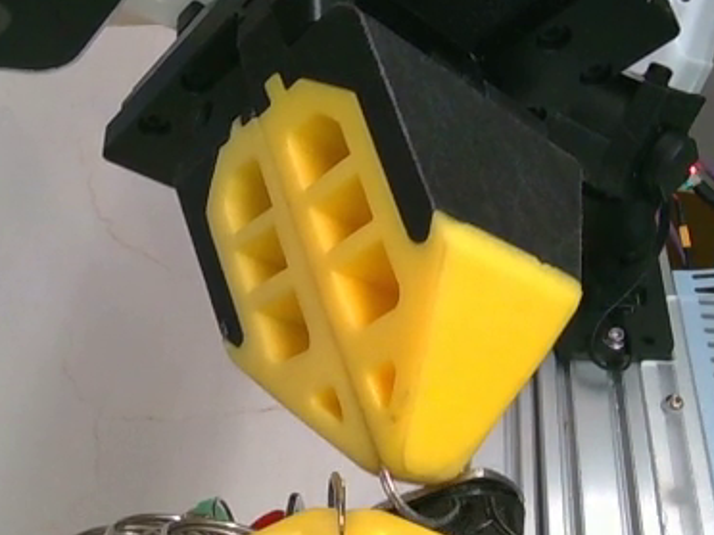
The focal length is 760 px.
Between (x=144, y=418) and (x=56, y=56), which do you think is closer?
(x=56, y=56)

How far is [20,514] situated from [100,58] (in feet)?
1.525

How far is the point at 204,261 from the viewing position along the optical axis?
13.5 centimetres

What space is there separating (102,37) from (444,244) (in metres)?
0.748

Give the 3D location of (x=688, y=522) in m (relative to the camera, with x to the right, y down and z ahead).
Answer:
(0.174, 0.135, 0.401)

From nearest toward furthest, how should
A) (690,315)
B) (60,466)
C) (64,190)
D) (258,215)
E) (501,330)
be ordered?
(501,330), (258,215), (60,466), (690,315), (64,190)

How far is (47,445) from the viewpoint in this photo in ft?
1.524

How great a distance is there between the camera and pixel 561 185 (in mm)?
135

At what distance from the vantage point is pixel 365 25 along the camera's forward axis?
0.361 feet

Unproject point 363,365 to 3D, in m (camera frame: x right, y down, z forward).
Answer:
(0.001, 0.014, 0.111)

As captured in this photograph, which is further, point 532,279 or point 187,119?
point 187,119

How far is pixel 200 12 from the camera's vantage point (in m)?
0.147

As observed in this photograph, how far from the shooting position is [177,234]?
57.0 cm

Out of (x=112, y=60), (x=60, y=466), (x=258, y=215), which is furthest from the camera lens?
(x=112, y=60)

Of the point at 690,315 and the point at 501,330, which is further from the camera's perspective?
the point at 690,315

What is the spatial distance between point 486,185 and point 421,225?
17 millimetres

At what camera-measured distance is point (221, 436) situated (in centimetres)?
45.8

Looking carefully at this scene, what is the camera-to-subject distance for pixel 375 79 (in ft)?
0.357

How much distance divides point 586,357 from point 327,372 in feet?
1.258

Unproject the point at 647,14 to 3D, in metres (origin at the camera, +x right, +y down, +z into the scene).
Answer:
(0.054, -0.047, 0.140)

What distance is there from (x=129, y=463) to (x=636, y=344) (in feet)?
1.037

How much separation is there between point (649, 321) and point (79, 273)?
397 millimetres

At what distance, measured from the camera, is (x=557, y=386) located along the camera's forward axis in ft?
1.527
